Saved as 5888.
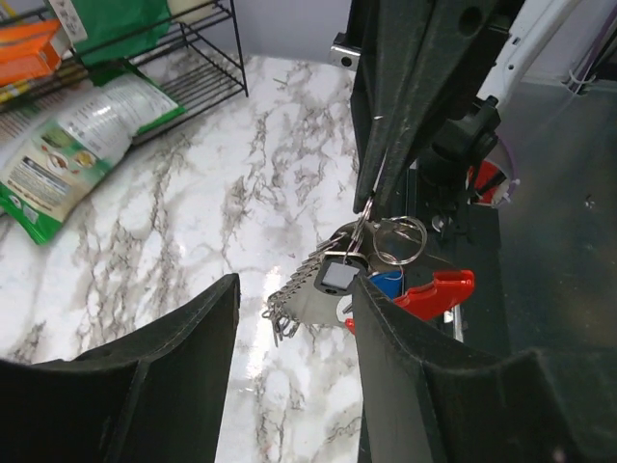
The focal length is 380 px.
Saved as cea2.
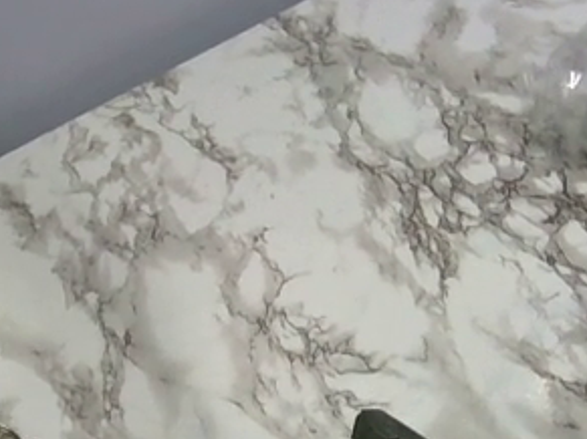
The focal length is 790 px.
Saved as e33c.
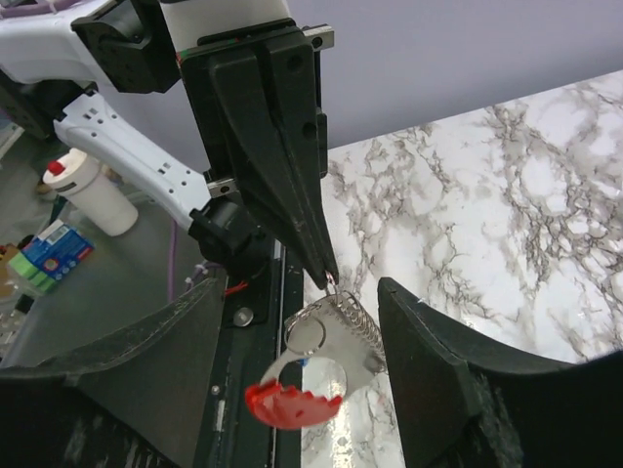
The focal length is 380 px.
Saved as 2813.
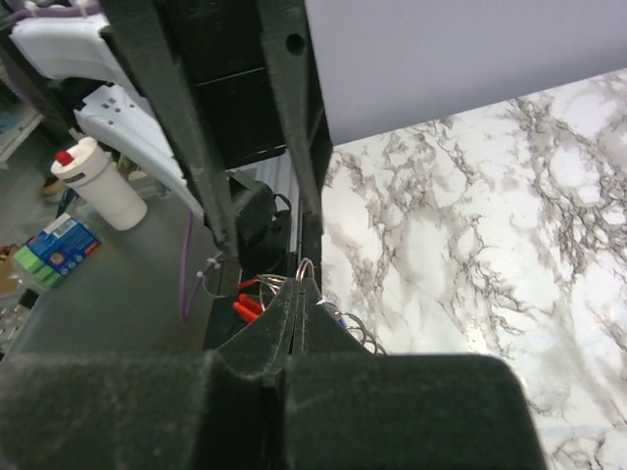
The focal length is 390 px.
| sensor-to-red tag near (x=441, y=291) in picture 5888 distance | 7.8 inches. |
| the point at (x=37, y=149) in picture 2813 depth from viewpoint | 100.0 inches. |
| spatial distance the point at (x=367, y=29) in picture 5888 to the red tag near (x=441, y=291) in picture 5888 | 5.3 inches. |
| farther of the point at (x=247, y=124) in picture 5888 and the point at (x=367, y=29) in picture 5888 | The point at (x=247, y=124) in picture 5888. |
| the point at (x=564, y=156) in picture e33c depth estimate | 21.3 inches. |
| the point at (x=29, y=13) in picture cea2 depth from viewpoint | 27.1 inches. |
